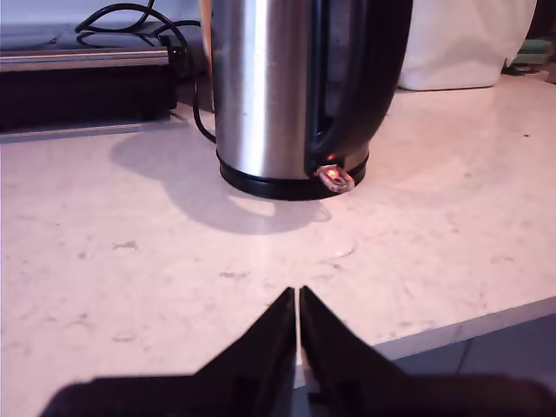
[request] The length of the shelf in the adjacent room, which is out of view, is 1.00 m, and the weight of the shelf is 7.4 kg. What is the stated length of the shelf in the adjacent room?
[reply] The stated length of the shelf is 1.00 m.
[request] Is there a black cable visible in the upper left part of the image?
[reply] Yes, a black cable is visible in the upper left part of the image.
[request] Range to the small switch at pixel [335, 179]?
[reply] About 12 inches
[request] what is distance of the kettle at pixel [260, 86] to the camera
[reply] About 12 inches
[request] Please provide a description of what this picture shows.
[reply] The picture shows a stainless steel and black appliance on a pale countertop, with a dark object and a cord to its left, a white object behind it to the right, and dark gripper fingers in the foreground.
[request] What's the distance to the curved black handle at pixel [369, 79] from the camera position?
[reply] About 9 inches
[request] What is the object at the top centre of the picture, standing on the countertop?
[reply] An electric kettle.
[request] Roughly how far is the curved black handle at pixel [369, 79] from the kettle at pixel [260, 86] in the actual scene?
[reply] About 4 inches
